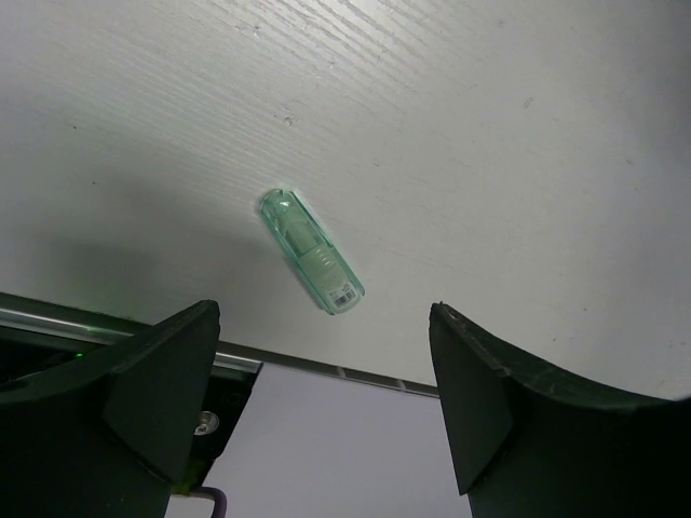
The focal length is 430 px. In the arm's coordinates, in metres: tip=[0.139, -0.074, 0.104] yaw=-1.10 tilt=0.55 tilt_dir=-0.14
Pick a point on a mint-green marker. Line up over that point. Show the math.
Mint-green marker: pixel (310, 251)
Spot straight below the gripper: (272, 226)
Offset right in the picture ≈ 0.020 m
Offset up in the picture ≈ -0.017 m
Picture right, in the arm's axes = (cos(yaw), sin(yaw)) = (cos(-1.10), sin(-1.10)) = (0.454, -0.891)
Picture up, in the arm's axes = (-sin(yaw), cos(yaw)) = (0.891, 0.454)
Move = offset right × picture right + offset up × picture up = 0.020 × (0.454, -0.891) + (-0.017) × (0.891, 0.454) = (-0.006, -0.026) m
New position = tip + move = (0.139, -0.074) + (-0.006, -0.026) = (0.133, -0.100) m
Distance to move = √((-0.006)² + (-0.026)²) = 0.027 m
Lined up before the move (within 0.02 m)? 0.027 ≥ 0.02, so no
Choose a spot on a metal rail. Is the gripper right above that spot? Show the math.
Metal rail: pixel (303, 364)
Spot straight below the gripper: (272, 226)
Offset right in the picture ≈ 0.015 m
Offset up in the picture ≈ -0.102 m
Picture right, in the arm's axes = (cos(yaw), sin(yaw)) = (cos(-1.10), sin(-1.10)) = (0.454, -0.891)
Picture up, in the arm's axes = (-sin(yaw), cos(yaw)) = (0.891, 0.454)
Move = offset right × picture right + offset up × picture up = 0.015 × (0.454, -0.891) + (-0.102) × (0.891, 0.454) = (-0.084, -0.060) m
New position = tip + move = (0.139, -0.074) + (-0.084, -0.060) = (0.055, -0.134) m
Distance to move = √((-0.084)² + (-0.060)²) = 0.103 m
Lined up (within 0.02 m)? 0.103 ≥ 0.02, so no
